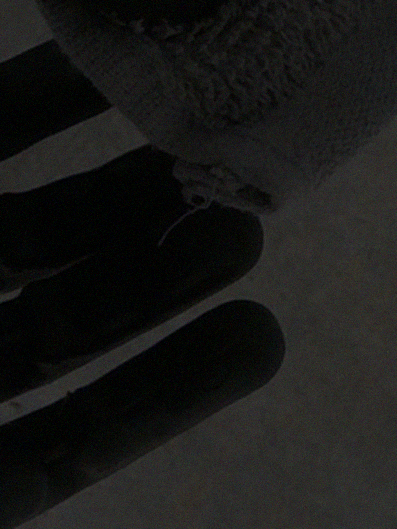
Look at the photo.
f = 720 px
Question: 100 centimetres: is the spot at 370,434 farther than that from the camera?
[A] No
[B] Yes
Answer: [A]

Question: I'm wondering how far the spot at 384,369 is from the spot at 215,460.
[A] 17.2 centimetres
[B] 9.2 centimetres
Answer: [A]

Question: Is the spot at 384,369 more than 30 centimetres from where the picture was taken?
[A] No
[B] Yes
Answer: [B]

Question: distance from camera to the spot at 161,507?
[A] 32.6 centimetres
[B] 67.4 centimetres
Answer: [B]

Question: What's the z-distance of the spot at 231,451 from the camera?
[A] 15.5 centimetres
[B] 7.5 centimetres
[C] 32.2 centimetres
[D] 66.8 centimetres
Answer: [D]

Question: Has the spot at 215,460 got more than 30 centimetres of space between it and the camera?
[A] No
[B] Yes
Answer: [B]

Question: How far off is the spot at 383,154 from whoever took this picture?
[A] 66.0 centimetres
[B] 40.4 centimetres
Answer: [A]

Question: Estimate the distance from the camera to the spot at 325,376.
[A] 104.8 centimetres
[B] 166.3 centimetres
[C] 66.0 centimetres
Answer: [C]

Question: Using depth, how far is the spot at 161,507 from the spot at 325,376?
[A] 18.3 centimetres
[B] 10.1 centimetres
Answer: [A]

